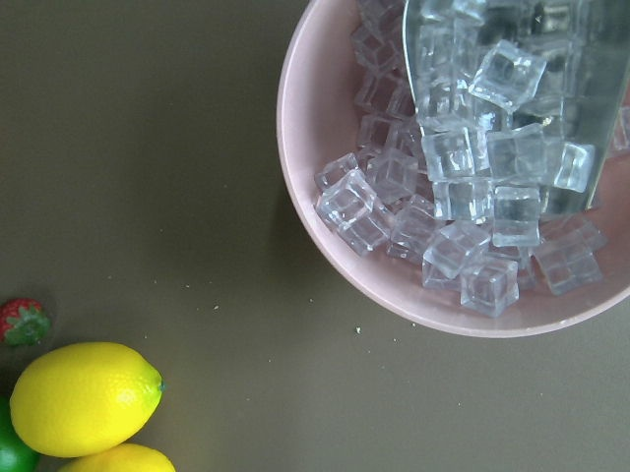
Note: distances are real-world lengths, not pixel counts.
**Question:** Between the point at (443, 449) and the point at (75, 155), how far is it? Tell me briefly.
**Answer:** My estimate is 0.33 metres.

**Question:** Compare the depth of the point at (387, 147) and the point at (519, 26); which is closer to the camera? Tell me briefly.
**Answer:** Closer: the point at (519, 26)

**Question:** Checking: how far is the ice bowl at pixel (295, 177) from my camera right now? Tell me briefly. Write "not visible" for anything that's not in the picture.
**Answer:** Close to 0.22 metres.

